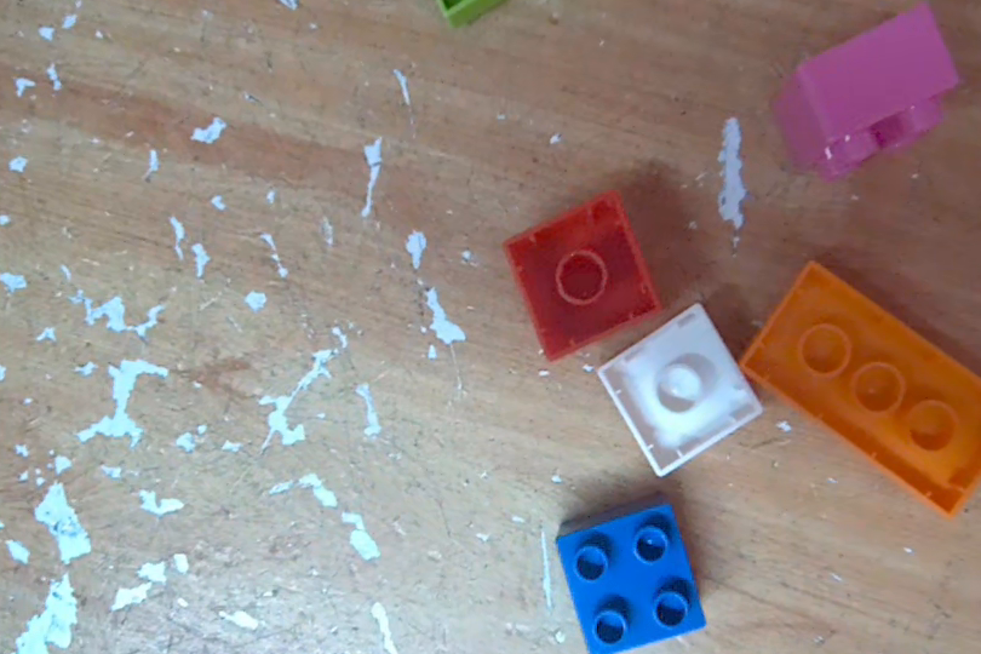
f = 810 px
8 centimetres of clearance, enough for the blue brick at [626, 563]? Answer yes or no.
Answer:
yes
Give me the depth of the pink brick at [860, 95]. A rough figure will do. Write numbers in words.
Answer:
nineteen centimetres
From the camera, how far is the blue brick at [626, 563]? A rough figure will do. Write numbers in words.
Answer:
twenty-one centimetres
